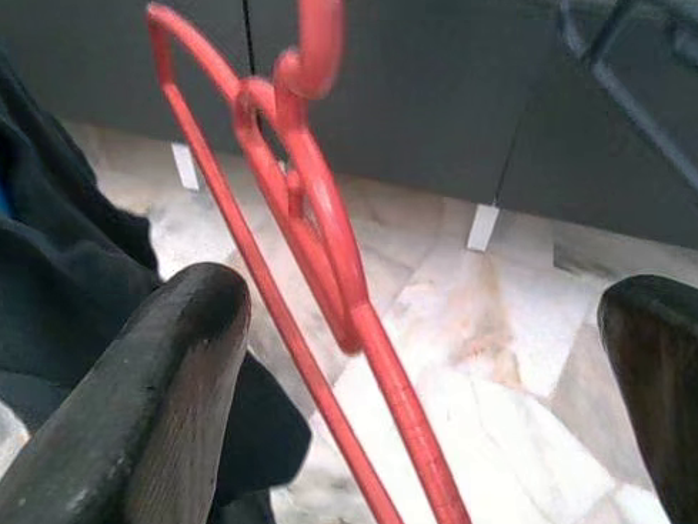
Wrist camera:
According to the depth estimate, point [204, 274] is 9.5 cm from the camera.
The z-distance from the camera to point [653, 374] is 8.1 cm.
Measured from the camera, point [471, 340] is 96.6 cm away.
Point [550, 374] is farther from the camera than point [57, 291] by 74.1 cm.
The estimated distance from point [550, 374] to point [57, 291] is 86.9 cm.
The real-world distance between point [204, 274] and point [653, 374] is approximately 7.1 cm.
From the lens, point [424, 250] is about 108.5 cm away.
